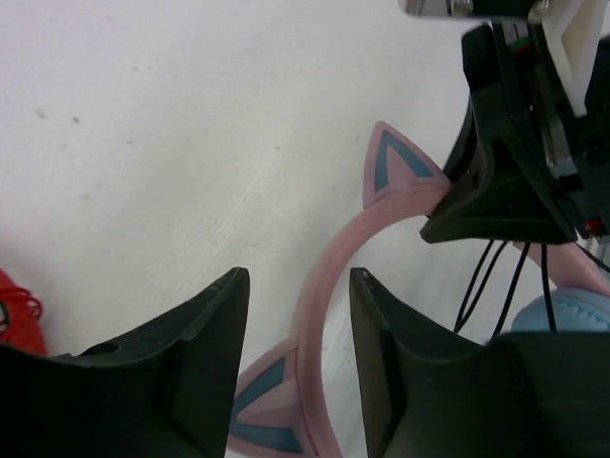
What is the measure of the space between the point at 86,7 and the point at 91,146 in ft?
0.446

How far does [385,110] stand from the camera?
40.0 centimetres

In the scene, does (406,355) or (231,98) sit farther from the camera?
(231,98)

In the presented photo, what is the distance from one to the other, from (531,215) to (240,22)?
12.99 inches

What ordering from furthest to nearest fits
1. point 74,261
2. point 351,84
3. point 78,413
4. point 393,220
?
point 351,84, point 74,261, point 393,220, point 78,413

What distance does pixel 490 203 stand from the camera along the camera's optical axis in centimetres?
18.6

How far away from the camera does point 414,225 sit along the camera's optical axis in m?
0.376

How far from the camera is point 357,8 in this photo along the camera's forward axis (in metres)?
0.422

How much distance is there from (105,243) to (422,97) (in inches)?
13.23

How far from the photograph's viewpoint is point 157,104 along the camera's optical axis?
1.145 ft

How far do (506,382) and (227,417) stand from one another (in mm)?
100

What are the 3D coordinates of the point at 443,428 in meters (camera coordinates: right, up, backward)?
(0.019, -0.027, -0.053)

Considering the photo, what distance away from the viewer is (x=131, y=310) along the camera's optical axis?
30.5 centimetres

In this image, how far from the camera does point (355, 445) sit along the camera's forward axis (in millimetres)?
317

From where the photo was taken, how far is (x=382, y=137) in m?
0.217

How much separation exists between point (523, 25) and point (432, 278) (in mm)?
264

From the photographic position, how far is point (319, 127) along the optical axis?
1.241 feet

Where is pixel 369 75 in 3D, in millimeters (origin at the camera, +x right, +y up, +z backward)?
(67, 159, -406)

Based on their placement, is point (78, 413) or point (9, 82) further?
point (9, 82)

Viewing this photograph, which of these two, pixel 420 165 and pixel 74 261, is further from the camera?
pixel 74 261

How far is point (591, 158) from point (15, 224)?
36.1cm

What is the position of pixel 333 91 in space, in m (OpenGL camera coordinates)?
(0.028, 0.137, -0.391)

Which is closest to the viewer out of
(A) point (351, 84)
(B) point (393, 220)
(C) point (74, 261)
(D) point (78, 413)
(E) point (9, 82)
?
(D) point (78, 413)
